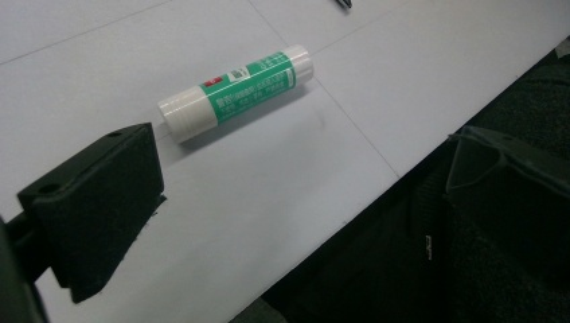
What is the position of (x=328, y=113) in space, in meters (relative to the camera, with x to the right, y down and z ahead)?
(0.030, -0.033, 0.200)

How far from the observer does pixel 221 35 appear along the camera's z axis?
0.208 m

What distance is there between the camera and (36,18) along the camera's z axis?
7.41 inches

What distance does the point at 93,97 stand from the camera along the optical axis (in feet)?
0.578

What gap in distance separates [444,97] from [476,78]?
0.040m

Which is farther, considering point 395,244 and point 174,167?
point 395,244

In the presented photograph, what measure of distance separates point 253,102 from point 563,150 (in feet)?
0.731

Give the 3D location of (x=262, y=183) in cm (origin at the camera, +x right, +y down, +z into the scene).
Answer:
(-1.3, 1.3, 17.5)

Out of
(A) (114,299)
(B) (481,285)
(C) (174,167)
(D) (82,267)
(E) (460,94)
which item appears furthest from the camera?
(E) (460,94)

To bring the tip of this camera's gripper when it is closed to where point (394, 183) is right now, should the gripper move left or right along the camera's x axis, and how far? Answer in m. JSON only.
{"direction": "right", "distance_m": 0.067}

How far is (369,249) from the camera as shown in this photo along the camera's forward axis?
23.4 centimetres

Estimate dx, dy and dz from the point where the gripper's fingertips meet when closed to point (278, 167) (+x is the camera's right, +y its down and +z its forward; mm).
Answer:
(-9, 8, 73)

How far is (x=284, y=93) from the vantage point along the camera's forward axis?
0.199 metres

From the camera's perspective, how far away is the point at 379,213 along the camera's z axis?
9.62 inches

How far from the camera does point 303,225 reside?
0.560ft

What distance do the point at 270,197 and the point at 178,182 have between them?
54mm

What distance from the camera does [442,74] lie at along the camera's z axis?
230 millimetres

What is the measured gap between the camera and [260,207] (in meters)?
0.170

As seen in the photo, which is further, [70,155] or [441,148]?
[441,148]

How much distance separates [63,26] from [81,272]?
0.653 feet

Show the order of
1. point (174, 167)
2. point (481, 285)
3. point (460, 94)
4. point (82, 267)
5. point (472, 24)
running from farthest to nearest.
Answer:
point (472, 24) → point (460, 94) → point (481, 285) → point (174, 167) → point (82, 267)

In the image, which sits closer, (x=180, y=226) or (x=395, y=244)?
(x=180, y=226)

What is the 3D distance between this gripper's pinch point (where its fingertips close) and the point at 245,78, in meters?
0.081

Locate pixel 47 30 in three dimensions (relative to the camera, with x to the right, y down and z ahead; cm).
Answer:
(-15.3, -8.5, 18.6)

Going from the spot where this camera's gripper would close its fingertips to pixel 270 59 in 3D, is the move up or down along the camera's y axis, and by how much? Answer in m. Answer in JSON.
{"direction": "up", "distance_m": 0.058}

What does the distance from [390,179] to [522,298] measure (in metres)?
0.107
